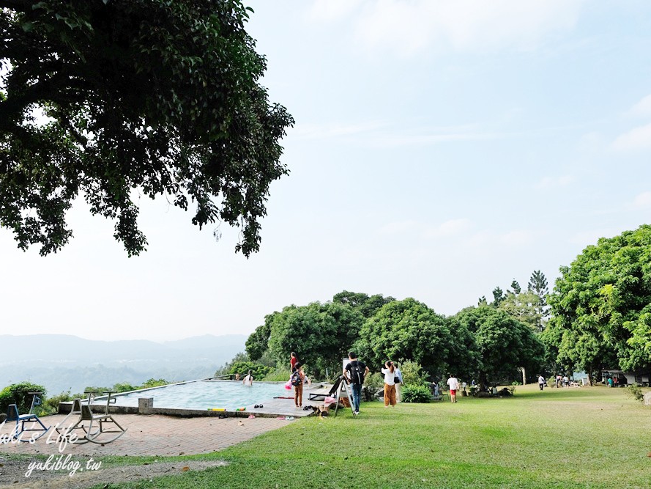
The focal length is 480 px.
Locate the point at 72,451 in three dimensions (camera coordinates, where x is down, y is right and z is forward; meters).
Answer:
(3.64, -4.46, 8.53)

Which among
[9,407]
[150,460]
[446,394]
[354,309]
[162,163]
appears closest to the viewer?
[150,460]

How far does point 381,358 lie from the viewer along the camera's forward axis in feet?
88.6

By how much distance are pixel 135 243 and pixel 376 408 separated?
8543 mm

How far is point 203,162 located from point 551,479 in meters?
7.62

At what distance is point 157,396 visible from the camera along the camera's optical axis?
72.7 feet

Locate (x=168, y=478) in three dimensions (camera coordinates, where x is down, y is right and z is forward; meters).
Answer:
(2.99, -2.01, 6.17)

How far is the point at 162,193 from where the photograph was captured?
388 inches

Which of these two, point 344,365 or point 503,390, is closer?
point 344,365

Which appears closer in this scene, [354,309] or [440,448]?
[440,448]

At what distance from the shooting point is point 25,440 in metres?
9.67

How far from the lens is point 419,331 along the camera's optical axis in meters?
26.1

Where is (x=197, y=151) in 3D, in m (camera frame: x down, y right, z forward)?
(-1.77, -2.43, 9.13)

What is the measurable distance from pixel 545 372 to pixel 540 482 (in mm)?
59850

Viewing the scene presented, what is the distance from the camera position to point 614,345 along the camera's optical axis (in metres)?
20.1

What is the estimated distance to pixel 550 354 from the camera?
44689 mm

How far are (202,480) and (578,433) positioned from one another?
778cm

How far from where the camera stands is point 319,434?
31.7ft

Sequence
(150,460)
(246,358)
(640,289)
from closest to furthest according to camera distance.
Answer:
(150,460)
(640,289)
(246,358)

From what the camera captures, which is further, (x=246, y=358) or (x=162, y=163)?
(x=246, y=358)

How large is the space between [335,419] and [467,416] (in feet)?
13.3

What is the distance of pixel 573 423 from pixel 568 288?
1127 centimetres

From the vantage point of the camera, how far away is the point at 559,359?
25.3 metres
